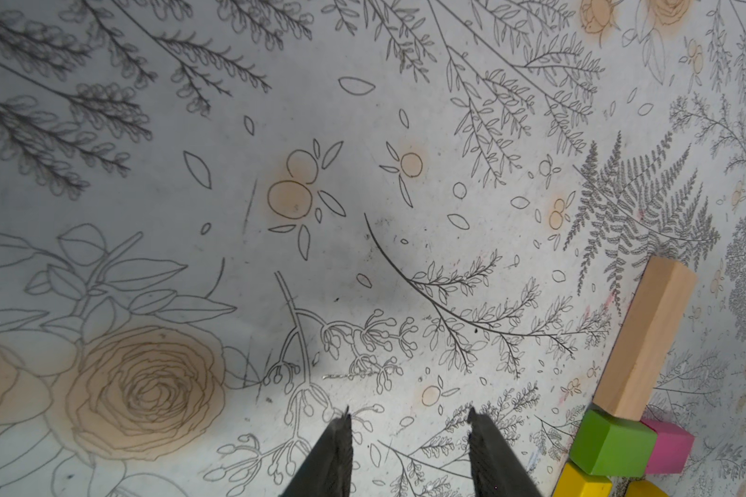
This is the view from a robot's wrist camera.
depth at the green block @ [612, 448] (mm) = 181
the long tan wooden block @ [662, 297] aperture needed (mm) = 29
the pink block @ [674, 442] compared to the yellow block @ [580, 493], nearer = yellow block
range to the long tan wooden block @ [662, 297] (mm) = 174
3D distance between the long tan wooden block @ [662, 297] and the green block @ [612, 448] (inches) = 3.3
